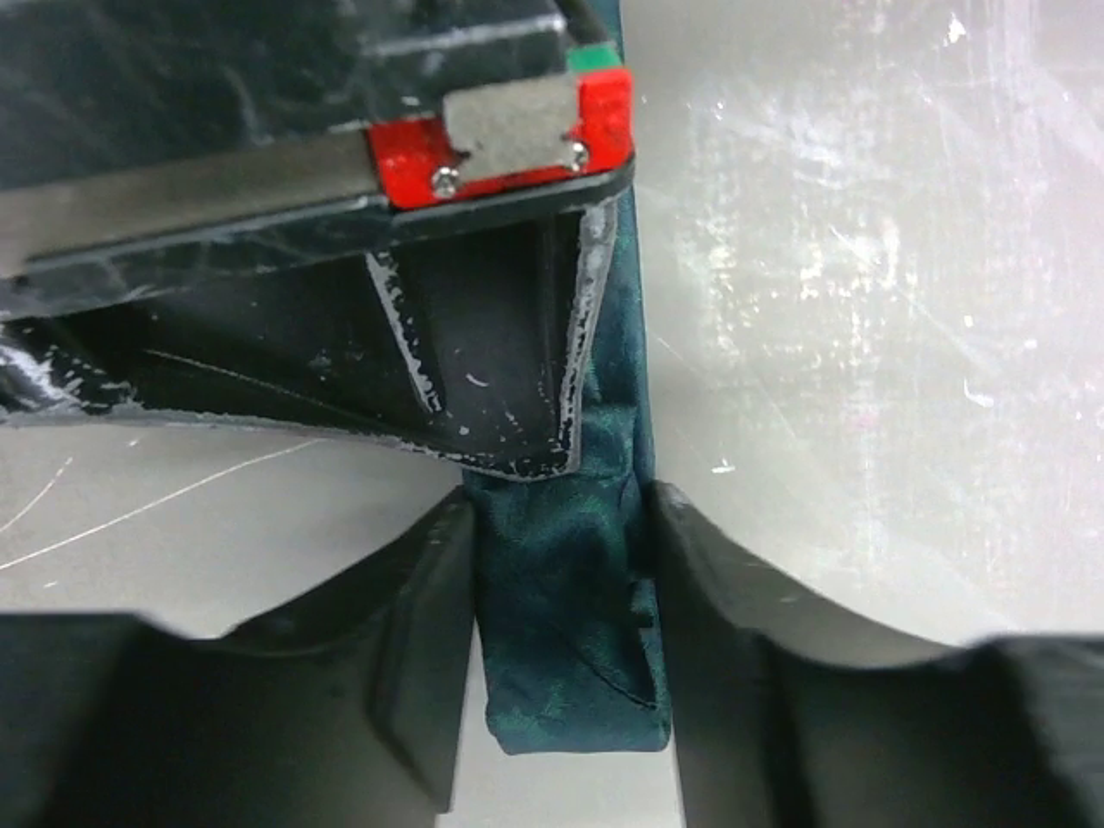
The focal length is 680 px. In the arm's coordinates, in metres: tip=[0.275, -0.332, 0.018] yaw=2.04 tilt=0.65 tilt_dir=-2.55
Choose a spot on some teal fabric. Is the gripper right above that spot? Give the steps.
Teal fabric: at (564, 599)
Where the gripper would land: (565, 501)
Error right in the image ≈ 0.002 m
Error up in the image ≈ -0.013 m
Image right, in the arm's axes = (cos(yaw), sin(yaw)) = (cos(2.04), sin(2.04)) = (-0.452, 0.892)
Image up, in the arm's axes = (-sin(yaw), cos(yaw)) = (-0.892, -0.452)
Move = error right × image right + error up × image up = 0.002 × (-0.452, 0.892) + (-0.013) × (-0.892, -0.452) = (0.011, 0.008) m
Goal = tip + move = (0.275, -0.332) + (0.011, 0.008) = (0.286, -0.324) m
Distance to move = √(0.011² + 0.008²) = 0.014 m
Lined up (within 0.02 m)? 0.014 < 0.02, so yes
